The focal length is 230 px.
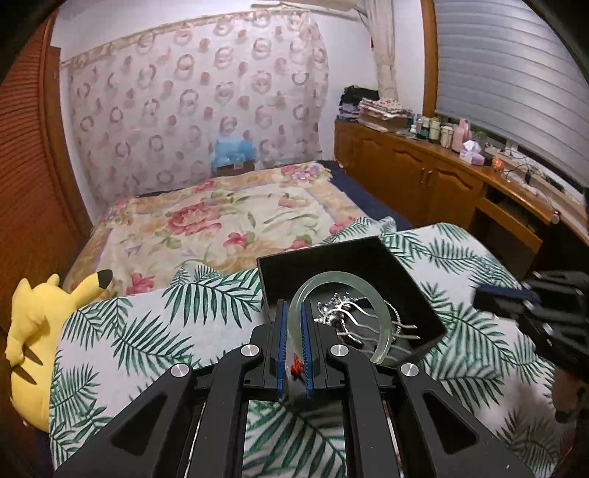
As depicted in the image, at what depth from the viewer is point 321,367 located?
74 mm

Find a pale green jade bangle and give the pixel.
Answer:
[346, 285]

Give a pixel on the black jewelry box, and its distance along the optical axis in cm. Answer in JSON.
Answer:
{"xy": [279, 274], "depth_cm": 21.6}

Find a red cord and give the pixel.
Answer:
(295, 367)

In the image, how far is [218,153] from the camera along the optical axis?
5.688 ft

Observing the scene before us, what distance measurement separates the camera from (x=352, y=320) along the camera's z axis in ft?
0.650

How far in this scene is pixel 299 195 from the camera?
1.075 meters

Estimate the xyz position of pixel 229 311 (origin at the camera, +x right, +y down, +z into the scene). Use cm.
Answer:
(-6.8, 6.5, 22.7)

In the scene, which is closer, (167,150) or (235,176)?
(235,176)

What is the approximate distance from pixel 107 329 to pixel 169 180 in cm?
186.5

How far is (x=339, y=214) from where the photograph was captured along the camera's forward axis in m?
0.925

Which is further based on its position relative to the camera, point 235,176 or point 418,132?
point 418,132

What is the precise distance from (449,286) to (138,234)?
1101 mm

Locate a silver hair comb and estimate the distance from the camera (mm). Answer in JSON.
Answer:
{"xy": [342, 313], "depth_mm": 201}

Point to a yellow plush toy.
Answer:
[29, 331]

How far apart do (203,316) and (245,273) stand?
0.075 m

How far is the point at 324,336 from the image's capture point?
91 millimetres

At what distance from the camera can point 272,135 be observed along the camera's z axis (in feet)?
5.909

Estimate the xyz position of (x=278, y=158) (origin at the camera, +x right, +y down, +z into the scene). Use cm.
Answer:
(-13.9, -83.5, 193.3)

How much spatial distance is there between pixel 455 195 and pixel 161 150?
213.4 cm

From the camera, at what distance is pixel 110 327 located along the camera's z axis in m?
0.196

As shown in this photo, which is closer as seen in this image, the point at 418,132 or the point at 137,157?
the point at 418,132
